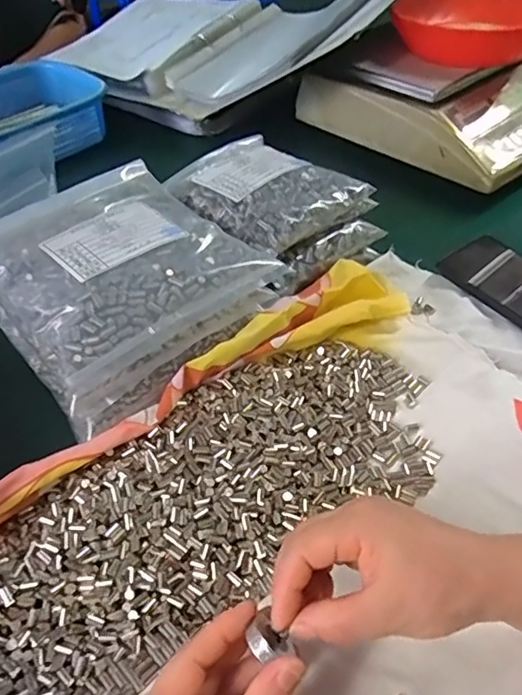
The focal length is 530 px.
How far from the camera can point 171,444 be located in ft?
1.321

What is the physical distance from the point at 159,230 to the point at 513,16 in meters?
0.607

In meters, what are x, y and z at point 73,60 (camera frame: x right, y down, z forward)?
(-0.285, -0.436, 0.853)

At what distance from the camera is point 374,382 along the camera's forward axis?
44.6 centimetres

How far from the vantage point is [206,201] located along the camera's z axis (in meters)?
0.509

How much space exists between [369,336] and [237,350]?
12.7 cm

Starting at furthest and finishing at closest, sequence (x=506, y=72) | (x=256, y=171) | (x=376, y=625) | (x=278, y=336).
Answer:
(x=506, y=72) → (x=256, y=171) → (x=278, y=336) → (x=376, y=625)

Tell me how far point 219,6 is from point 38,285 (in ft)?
2.518

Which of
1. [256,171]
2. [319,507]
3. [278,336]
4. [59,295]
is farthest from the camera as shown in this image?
[256,171]

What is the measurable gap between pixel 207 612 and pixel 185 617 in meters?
0.014

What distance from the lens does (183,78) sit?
80.6cm

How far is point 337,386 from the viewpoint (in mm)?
436

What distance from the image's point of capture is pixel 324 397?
1.409 ft

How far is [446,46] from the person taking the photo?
25.83 inches

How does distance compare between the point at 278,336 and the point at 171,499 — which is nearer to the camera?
the point at 171,499

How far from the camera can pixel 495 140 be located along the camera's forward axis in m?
0.638

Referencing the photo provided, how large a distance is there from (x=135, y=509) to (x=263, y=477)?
0.294ft

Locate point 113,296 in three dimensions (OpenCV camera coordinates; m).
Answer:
(-0.106, -0.036, 0.393)

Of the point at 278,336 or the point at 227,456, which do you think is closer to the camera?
the point at 227,456

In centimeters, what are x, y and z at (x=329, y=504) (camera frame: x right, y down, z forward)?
(4.8, 11.0, 36.6)

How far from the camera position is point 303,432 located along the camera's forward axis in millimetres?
404

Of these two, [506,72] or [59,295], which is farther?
[506,72]
